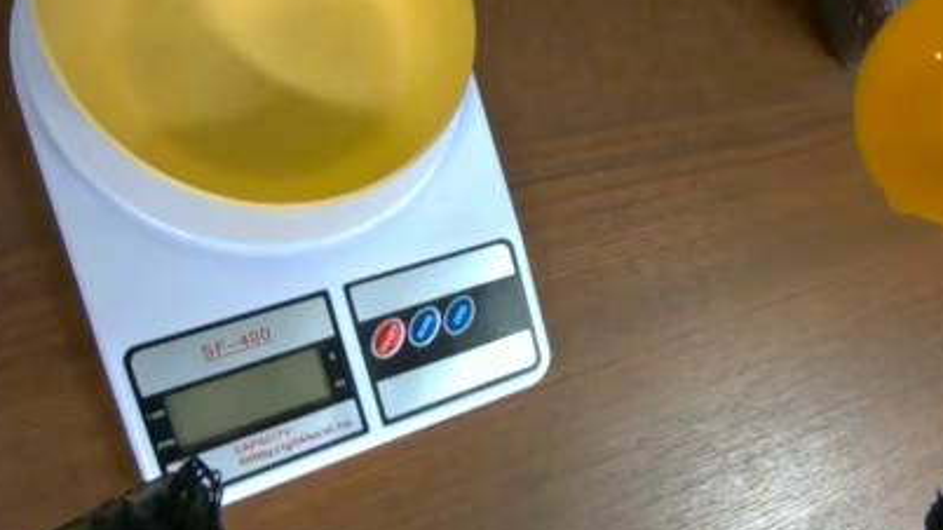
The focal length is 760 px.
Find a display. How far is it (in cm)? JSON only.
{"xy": [263, 392], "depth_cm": 26.9}
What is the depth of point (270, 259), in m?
0.27
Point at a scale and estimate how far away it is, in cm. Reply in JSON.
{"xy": [315, 327], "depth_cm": 27.6}
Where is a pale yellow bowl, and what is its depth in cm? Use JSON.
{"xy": [252, 8], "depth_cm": 25.6}
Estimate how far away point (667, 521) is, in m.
0.35
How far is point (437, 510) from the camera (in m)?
0.31
